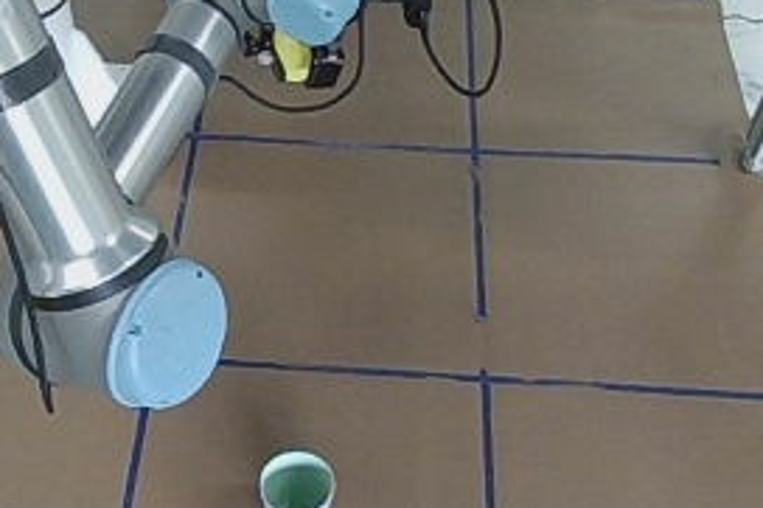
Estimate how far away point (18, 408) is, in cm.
120.9
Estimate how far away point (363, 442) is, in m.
1.184
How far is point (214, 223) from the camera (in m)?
1.386
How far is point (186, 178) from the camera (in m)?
1.436
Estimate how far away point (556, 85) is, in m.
1.559
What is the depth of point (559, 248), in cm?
136.1
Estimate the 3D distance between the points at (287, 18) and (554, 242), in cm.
56.4
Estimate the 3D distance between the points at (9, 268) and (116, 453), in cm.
35.1
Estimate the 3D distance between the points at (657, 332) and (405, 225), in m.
0.350
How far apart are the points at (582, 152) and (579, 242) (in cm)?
17.1
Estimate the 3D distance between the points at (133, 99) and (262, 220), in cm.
44.2
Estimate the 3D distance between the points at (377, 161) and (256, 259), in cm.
25.0
